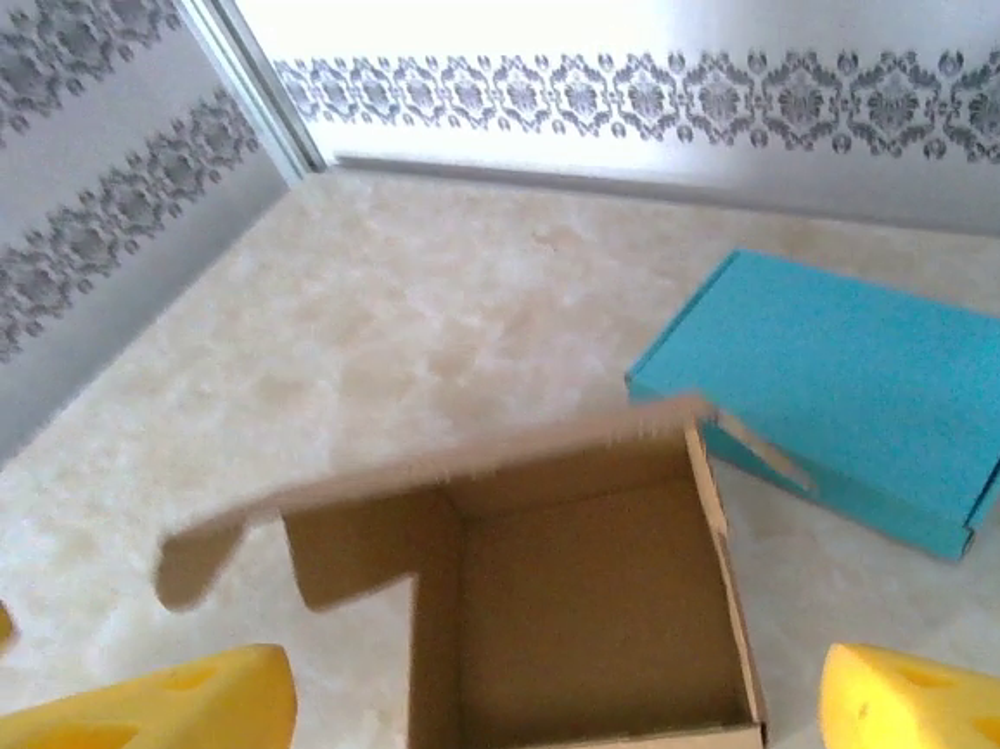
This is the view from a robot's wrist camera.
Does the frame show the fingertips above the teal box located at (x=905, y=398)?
no

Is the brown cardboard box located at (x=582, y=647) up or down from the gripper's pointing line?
down

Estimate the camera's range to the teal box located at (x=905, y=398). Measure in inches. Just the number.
13.8

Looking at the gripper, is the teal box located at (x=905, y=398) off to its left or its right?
right

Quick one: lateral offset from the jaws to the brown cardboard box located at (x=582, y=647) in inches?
right 0.6

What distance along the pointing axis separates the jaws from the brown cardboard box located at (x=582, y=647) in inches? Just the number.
7.7

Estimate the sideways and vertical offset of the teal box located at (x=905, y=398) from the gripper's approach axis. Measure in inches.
right 7.2, down 2.7

